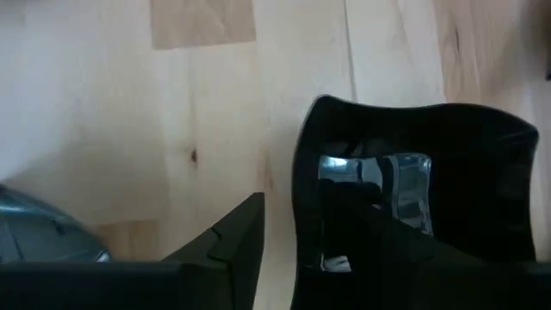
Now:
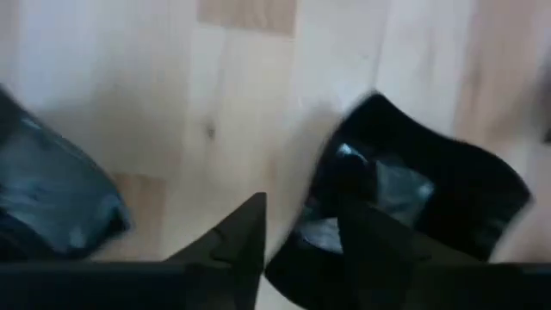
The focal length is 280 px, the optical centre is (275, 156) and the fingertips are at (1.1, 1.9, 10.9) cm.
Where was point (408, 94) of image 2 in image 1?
[389, 74]
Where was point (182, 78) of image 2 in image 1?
[150, 108]
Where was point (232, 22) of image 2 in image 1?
[190, 40]
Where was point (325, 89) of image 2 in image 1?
[304, 85]
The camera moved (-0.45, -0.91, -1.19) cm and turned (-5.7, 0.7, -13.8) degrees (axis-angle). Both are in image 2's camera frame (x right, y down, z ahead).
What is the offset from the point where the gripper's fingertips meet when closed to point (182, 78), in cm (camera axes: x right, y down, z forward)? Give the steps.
In image 1: (150, 108)
Lens distortion: small
With the camera's turn undone = (150, 108) rotated by (5.7, -0.7, 13.8) degrees = (161, 49)
Parallax in y = 49 − 78 = -29 px
Pixels from centre = 49 − 156 = -107 px
Depth = (focal length × move down − pixels from centre × move ahead) / parallax = (280 × (-0.91) − (-107) × (-1.19)) / (-29) = (-254.8 − 127.33) / (-29) = -382.13 / (-29) = 13.2 cm
Right of the camera = (x − centre x) × depth / focal length = (182 − 275) × 13.2 / 280 = -4.4 cm
Down from the camera = (y − centre y) × depth / focal length = (78 − 156) × 13.2 / 280 = -3.7 cm
From the fingertips = (right, down, depth) − fingertips = (-4.4, -3.7, 13.2) − (1.1, 1.9, 10.9) = (-5.5, -5.6, 2.3) cm
Would closing now pinch that exact spot? no
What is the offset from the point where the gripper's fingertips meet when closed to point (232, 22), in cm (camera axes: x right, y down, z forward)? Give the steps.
In image 1: (190, 40)
Lens distortion: small
With the camera's turn undone = (190, 40) rotated by (5.7, -0.7, 13.8) degrees = (217, -13)
Parallax in y = -13 − 22 = -35 px
Pixels from centre = -13 − 156 = -169 px
Depth = (focal length × move down − pixels from centre × move ahead) / parallax = (280 × (-0.91) − (-169) × (-1.19)) / (-35) = (-254.8 − 201.11) / (-35) = -455.91 / (-35) = 13.0 cm
Right of the camera = (x − centre x) × depth / focal length = (232 − 275) × 13.0 / 280 = -2.0 cm
Down from the camera = (y − centre y) × depth / focal length = (22 − 156) × 13.0 / 280 = -6.2 cm
From the fingertips = (right, down, depth) − fingertips = (-2.0, -6.2, 13.0) − (1.1, 1.9, 10.9) = (-3.1, -8.1, 2.1) cm
Would closing now pinch that exact spot? no
